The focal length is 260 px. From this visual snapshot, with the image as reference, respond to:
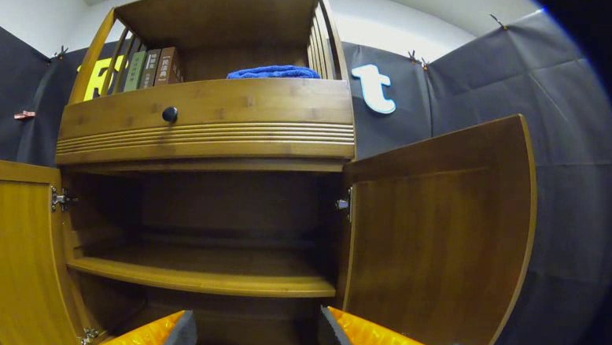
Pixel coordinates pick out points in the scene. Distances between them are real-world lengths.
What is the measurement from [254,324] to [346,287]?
0.480 meters

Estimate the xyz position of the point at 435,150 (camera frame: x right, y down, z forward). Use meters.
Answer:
(0.109, -0.024, 0.191)

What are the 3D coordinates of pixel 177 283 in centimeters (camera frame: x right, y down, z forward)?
(-20.8, 20.7, 33.8)

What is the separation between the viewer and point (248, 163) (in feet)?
1.228

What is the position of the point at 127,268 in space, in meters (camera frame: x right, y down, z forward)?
(-0.339, 0.207, 0.362)

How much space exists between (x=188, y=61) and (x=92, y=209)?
65.8cm

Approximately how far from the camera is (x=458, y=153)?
0.166 metres

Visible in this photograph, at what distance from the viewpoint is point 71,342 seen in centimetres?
21.7

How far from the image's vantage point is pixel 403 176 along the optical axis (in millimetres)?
241

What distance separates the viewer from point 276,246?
704 millimetres

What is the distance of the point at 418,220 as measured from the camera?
8.47 inches

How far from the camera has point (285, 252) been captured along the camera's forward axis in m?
0.629

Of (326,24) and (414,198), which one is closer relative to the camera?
(414,198)

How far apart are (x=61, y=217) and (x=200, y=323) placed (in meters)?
0.532

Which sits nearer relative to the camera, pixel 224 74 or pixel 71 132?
pixel 71 132

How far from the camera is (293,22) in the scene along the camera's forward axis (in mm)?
674

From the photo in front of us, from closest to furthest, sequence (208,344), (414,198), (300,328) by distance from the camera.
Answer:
(414,198) → (208,344) → (300,328)

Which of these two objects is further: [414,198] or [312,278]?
[312,278]

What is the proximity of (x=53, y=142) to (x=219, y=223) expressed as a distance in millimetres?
822

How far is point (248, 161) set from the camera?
1.226 feet

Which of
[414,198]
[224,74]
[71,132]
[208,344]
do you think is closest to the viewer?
[414,198]

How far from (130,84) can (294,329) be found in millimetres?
947

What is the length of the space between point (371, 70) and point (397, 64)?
0.225 m
